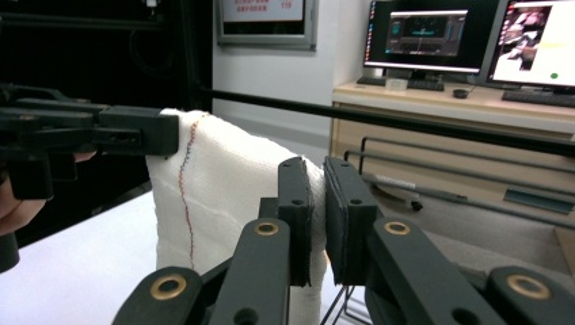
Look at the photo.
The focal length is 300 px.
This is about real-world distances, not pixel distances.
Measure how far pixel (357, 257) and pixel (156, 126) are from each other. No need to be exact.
13 centimeters.

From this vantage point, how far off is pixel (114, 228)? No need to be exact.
59 centimeters.

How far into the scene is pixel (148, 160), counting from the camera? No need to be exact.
18 centimeters.

